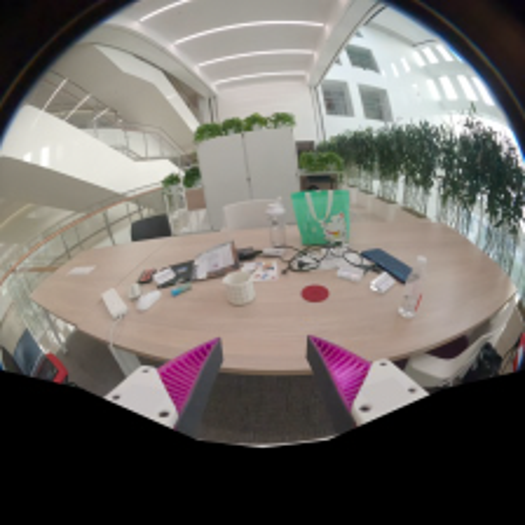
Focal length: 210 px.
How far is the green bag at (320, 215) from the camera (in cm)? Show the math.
True size ≈ 23.4 cm
Endpoints: (319, 190), (323, 242)
Size in the image = √((323 − 319)² + (242 − 190)²) = 52 px
Depth = focal length × true size ÷ size in the image = 210 × 23.4 ÷ 52 = 94.5 cm
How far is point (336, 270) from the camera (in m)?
0.73
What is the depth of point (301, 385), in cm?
127.0
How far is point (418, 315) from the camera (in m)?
0.45
